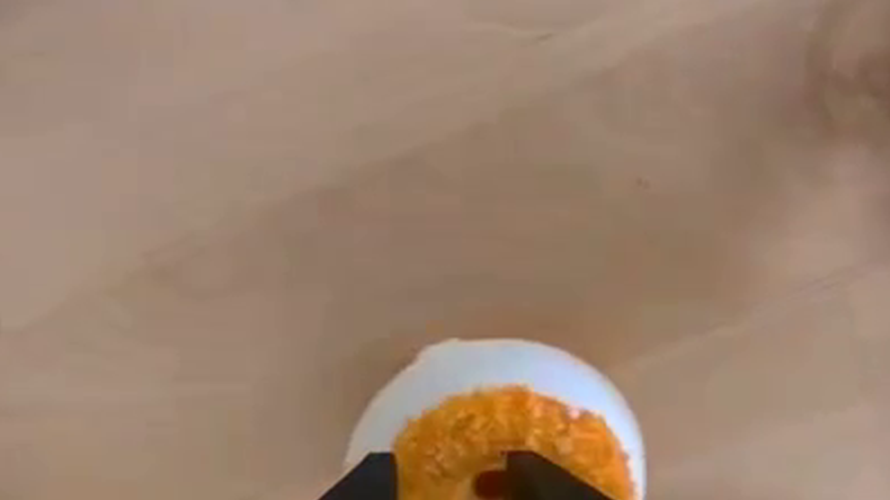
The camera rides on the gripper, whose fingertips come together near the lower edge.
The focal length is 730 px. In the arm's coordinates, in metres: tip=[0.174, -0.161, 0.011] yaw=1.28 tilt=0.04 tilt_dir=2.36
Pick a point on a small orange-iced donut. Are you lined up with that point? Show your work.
Small orange-iced donut: at (501, 494)
Spot straight below the gripper: (426, 476)
Gap right in the picture ≈ 0.007 m
Gap up in the picture ≈ 0.008 m, after correcting for the viewing angle (in raw pixels, the point is below the landing spot)
Picture right, in the arm's axes = (cos(yaw), sin(yaw)) = (cos(1.28), sin(1.28)) = (0.287, 0.958)
Picture up, in the arm's axes = (-sin(yaw), cos(yaw)) = (-0.958, 0.287)
Move = gap right × picture right + gap up × picture up = 0.007 × (0.287, 0.958) + 0.008 × (-0.958, 0.287) = (-0.006, 0.009) m
Goal = tip + move = (0.174, -0.161) + (-0.006, 0.009) = (0.168, -0.152) m
Distance to move = √((-0.006)² + 0.009²) = 0.011 m
Lined up (within 0.02 m)? 0.011 < 0.02, so yes
